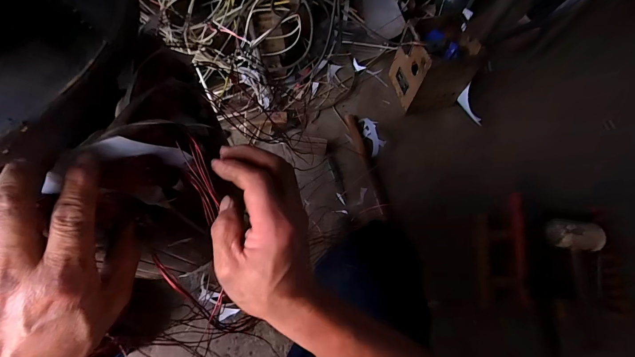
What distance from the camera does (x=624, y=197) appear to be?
722 mm

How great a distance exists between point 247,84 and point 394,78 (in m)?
0.51

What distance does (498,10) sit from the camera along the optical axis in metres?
0.86

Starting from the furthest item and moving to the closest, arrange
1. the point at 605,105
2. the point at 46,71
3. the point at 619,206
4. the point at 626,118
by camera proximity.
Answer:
the point at 605,105, the point at 626,118, the point at 619,206, the point at 46,71

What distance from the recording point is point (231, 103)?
103.2 cm

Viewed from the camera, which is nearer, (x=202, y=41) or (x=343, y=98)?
(x=202, y=41)

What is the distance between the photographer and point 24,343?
18.6 centimetres

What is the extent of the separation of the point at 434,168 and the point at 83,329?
110.8cm

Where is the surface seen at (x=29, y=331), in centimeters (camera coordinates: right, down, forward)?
(-17.1, 9.1, 18.3)

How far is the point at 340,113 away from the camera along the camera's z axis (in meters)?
1.07

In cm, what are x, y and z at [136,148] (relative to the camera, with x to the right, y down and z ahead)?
(-13.7, -2.3, 23.5)

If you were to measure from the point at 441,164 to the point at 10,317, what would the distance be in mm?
1132

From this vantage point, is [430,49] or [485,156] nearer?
[430,49]

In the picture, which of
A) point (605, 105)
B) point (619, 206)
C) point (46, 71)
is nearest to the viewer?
point (46, 71)

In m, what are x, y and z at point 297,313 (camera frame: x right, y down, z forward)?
(-0.016, 0.106, 0.242)

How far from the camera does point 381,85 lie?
3.662 feet

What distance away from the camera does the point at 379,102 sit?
3.725ft

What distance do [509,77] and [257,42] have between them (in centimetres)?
103.2

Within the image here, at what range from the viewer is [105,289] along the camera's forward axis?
21.4cm

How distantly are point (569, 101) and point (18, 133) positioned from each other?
4.785 ft

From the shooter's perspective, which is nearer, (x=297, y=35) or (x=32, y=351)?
(x=32, y=351)

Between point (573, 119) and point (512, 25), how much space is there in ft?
1.51

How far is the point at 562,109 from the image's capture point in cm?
112.3
